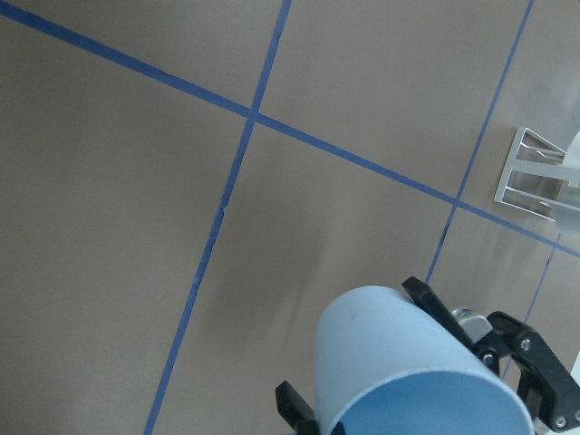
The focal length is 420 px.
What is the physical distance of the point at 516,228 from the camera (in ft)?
2.628

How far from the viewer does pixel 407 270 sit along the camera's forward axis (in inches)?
25.64

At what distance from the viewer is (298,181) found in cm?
49.5

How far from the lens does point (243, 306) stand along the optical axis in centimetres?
49.8

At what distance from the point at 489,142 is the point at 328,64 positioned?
351 mm

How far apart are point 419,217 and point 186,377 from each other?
0.393 m

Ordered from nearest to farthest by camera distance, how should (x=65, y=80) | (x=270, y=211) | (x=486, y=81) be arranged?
(x=65, y=80) → (x=270, y=211) → (x=486, y=81)

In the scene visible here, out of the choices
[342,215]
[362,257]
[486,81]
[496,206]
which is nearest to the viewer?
[342,215]

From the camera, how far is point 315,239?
534 mm

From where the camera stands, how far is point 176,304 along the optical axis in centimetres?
44.9

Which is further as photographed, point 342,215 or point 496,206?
point 496,206

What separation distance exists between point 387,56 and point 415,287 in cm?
32.0

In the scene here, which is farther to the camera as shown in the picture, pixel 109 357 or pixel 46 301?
pixel 109 357

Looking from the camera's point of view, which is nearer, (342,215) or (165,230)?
(165,230)

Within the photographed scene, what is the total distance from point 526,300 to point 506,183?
1.076ft

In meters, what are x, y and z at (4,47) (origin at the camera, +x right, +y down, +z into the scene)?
(-0.216, -0.130, 0.315)

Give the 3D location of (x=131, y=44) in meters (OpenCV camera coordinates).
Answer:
(-0.137, -0.151, 0.363)

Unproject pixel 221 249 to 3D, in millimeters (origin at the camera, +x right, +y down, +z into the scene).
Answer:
(-76, 33, 462)

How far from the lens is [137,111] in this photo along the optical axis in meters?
0.379

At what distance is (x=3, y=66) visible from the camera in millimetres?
318

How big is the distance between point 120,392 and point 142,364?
35mm

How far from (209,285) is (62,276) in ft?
0.481

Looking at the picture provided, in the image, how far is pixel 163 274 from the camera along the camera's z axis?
43.2 centimetres
